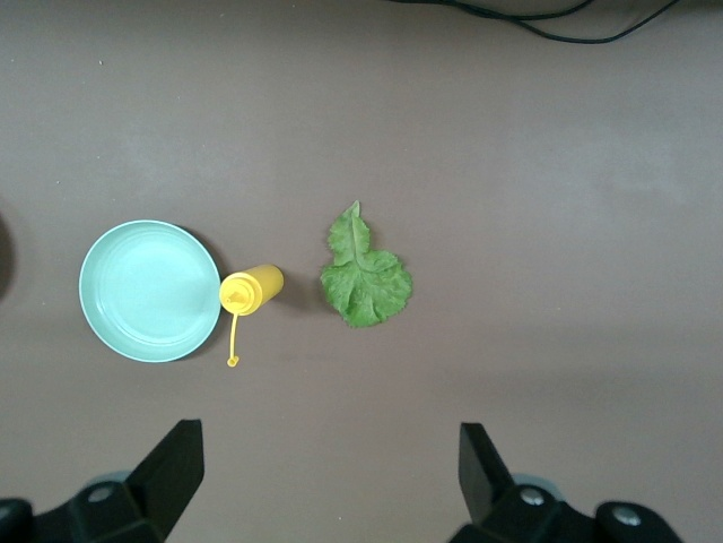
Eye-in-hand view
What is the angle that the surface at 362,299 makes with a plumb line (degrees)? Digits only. 86
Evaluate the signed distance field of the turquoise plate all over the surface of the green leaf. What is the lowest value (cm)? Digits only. 14
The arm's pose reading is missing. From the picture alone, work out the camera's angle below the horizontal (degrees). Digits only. 83
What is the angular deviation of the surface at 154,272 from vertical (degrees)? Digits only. 90
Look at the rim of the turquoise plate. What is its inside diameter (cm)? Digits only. 19
